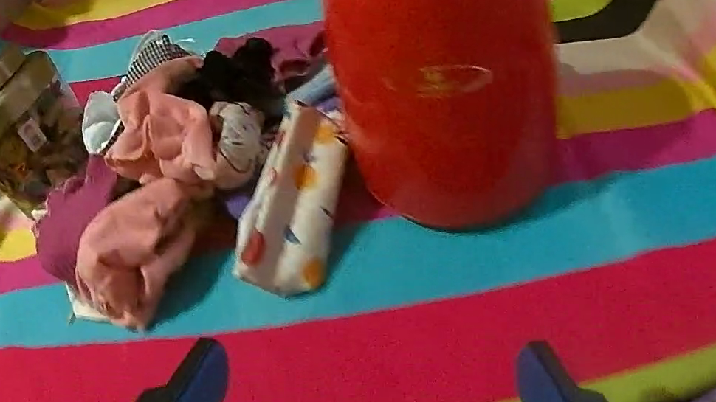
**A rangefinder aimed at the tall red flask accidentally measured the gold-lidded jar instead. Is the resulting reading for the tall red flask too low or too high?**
too high

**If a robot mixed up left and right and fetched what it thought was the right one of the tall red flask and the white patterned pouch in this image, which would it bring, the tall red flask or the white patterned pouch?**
the white patterned pouch

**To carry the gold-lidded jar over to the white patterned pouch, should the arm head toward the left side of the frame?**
no

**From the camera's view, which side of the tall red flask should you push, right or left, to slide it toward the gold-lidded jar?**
right

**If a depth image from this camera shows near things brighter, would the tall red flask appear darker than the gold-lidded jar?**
no

